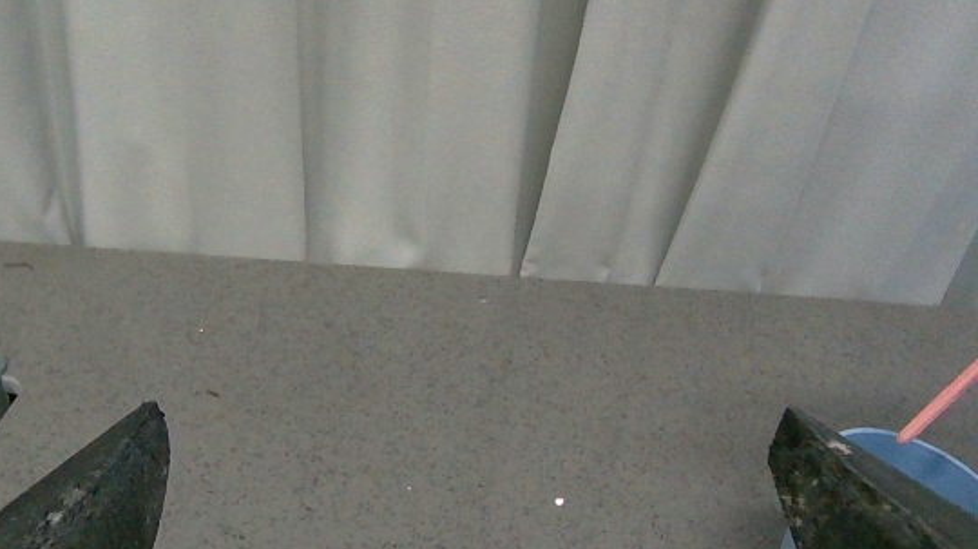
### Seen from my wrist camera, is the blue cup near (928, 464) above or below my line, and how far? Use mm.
down by 181

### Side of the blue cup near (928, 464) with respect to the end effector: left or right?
right

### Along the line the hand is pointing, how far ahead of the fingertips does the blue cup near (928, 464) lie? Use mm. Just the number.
191

